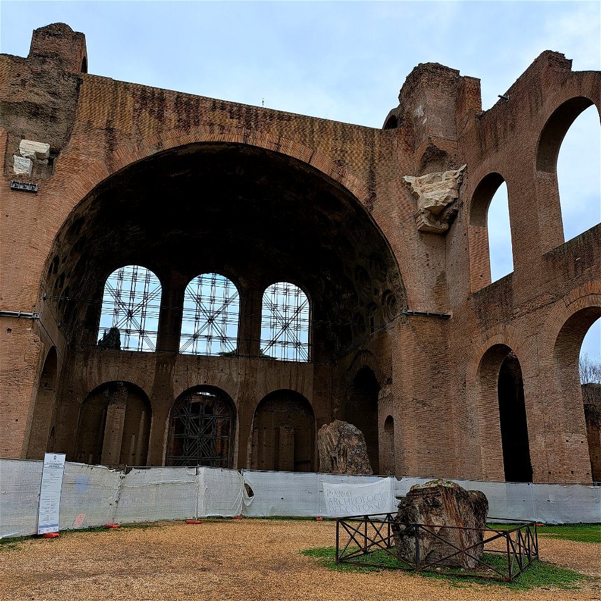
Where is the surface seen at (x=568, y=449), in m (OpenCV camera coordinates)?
(5.65, 3.15, 12.08)

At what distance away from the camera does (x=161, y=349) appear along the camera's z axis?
826 inches

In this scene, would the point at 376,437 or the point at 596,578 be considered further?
the point at 376,437

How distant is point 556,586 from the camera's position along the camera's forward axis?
591cm

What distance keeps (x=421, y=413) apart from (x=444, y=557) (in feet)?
30.7

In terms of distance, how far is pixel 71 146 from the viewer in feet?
51.0

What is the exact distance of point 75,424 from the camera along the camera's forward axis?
19297 millimetres

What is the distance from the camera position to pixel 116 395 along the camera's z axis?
65.1 feet

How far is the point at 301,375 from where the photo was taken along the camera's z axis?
2184 cm

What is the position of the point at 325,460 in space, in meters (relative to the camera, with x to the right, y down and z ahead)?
(0.71, 4.58, 16.39)

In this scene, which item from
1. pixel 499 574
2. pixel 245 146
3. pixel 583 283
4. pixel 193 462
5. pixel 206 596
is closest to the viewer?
pixel 206 596

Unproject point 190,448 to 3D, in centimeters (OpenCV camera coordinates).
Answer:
(-406, 545, 2106)

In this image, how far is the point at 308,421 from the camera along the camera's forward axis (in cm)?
2188

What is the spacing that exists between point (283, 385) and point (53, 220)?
10312 mm

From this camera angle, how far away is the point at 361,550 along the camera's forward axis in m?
7.24

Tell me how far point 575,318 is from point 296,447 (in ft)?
40.1

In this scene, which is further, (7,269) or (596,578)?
(7,269)

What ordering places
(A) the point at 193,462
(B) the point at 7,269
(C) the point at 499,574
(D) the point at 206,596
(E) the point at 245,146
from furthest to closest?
(A) the point at 193,462 > (E) the point at 245,146 > (B) the point at 7,269 > (C) the point at 499,574 > (D) the point at 206,596

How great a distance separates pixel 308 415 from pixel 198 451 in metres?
4.31

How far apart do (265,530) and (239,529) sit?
46 centimetres

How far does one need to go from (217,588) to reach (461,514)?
9.63ft

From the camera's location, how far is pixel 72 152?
15500mm
